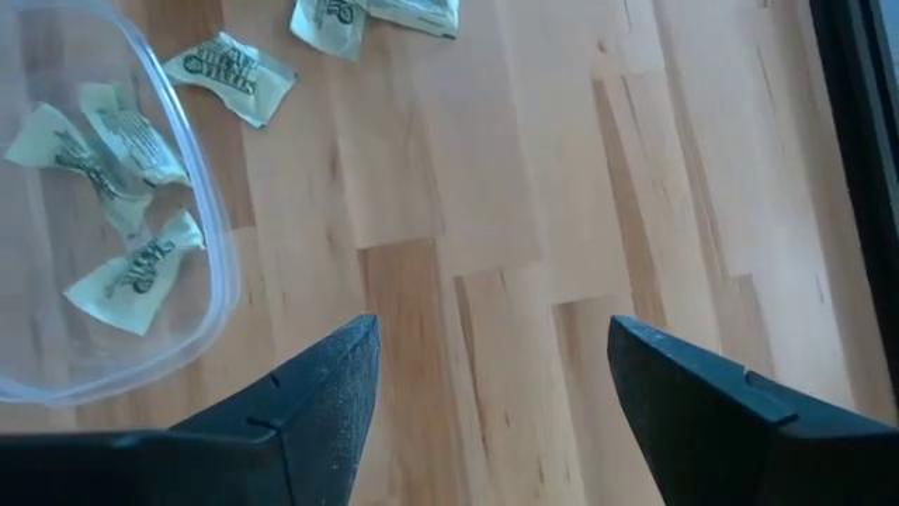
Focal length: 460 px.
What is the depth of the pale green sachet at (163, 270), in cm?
19.7
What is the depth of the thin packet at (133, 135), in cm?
20.0
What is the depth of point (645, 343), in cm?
8.9
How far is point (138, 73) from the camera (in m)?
0.210
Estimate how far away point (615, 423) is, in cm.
23.0
